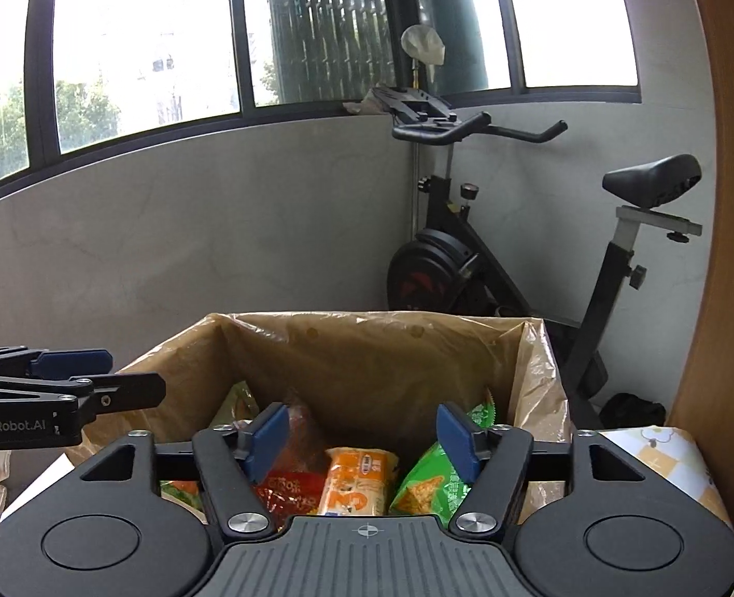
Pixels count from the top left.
viewer distance to the snack box located at (381,350)	11 inches
farther from lens, pixel (347,396) or pixel (184,261)	Pixel (184,261)
pixel (410,153) rearward offset from pixel (334,436)	46 inches
distance between the snack box located at (381,350) and pixel (654,71)	42 inches
pixel (58,163) distance from viewpoint	36 inches
